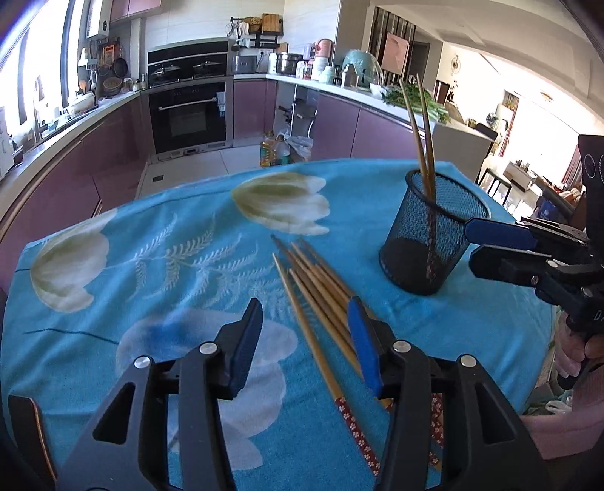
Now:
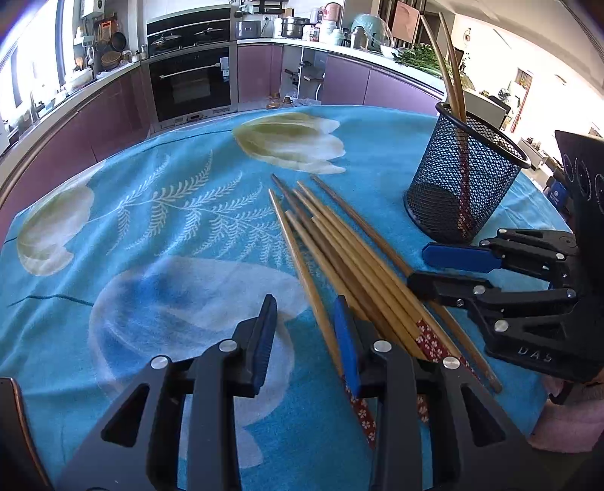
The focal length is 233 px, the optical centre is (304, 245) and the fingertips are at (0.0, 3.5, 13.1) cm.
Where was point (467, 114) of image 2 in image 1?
[437, 174]
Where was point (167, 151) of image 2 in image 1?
[175, 209]
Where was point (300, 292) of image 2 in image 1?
[289, 338]
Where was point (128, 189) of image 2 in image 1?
[140, 242]
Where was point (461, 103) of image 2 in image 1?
[431, 166]
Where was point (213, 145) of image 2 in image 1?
[215, 207]
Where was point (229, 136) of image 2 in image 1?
[228, 197]
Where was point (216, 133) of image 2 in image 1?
[217, 194]
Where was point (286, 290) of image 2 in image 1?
[279, 337]
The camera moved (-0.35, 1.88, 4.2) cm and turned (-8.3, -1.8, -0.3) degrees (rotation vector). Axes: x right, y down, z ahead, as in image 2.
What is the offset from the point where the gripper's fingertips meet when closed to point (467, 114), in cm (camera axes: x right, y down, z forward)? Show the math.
Same point in image 1: (437, 174)
Lens distortion: too large to triangulate
Estimated depth ≈ 14.7 cm
Right of the camera ≈ 14.9 cm
Down from the camera ≈ -11.9 cm
From the fingertips = (right, down, depth) - fingertips = (14.9, -11.9, 14.7) - (0.0, 3.5, 13.1) = (14.9, -15.4, 1.6) cm
Between the fingers? no
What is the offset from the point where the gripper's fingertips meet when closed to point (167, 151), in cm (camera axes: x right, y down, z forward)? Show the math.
Same point in image 1: (175, 209)
Lens distortion: too large to triangulate
Estimated depth ≈ 19.6 cm
Right of the camera ≈ -14.0 cm
Down from the camera ≈ -9.6 cm
From the fingertips = (right, down, depth) - fingertips = (-14.0, -9.6, 19.6) - (0.0, 3.5, 13.1) = (-14.0, -13.1, 6.5) cm
Between the fingers? no
